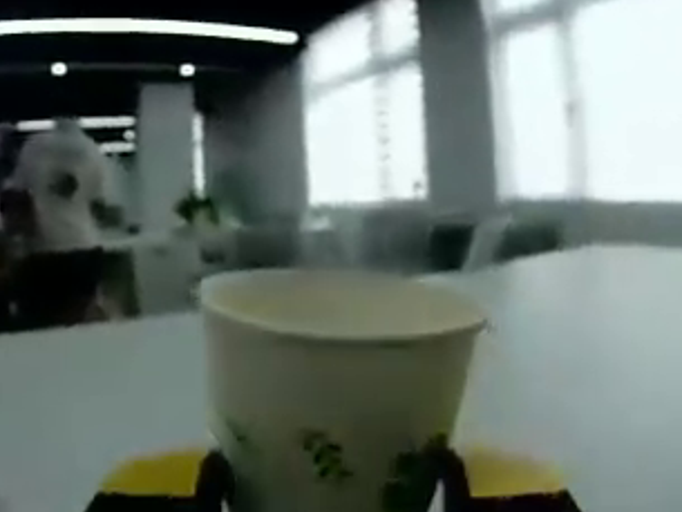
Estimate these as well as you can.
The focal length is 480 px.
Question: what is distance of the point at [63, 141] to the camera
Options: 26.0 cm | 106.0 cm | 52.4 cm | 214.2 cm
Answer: 214.2 cm

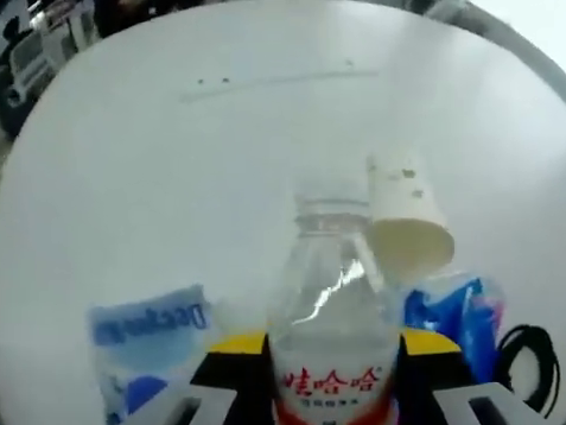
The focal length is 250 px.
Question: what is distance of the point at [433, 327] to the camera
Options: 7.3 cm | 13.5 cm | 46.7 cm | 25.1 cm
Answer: 13.5 cm

